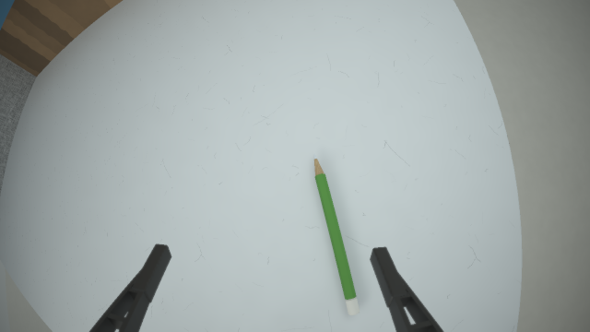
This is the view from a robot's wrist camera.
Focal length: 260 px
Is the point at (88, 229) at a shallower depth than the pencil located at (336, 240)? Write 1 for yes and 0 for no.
0
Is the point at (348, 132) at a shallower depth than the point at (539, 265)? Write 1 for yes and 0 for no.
1
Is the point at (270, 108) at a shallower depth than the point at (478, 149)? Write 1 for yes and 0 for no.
0
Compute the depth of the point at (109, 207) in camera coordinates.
Its depth is about 26.9 centimetres.
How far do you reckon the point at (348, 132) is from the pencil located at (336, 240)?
My estimate is 8.7 centimetres.
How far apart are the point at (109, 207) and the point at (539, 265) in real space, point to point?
Just about 111.8 centimetres.
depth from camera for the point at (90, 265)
Somewhere near 25.6 centimetres.
